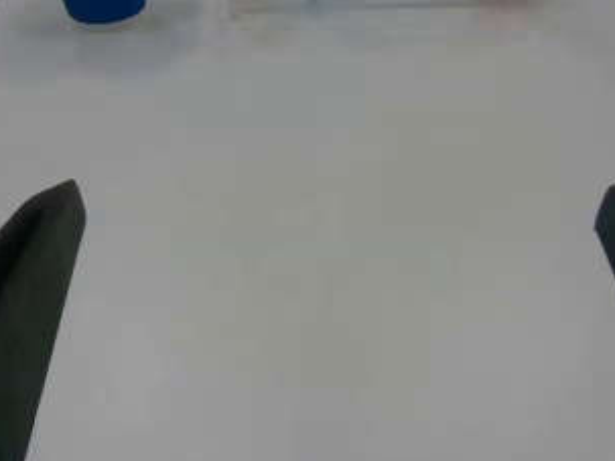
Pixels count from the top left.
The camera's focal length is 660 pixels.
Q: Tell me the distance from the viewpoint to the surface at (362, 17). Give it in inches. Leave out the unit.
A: 19.4
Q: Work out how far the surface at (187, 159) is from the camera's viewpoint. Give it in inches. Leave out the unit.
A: 14.5
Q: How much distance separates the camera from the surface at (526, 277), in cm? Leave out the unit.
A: 30.0
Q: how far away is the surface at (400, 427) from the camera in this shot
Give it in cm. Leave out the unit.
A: 24.6
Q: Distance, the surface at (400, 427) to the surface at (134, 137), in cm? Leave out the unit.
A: 23.2
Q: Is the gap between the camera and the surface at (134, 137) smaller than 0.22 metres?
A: No
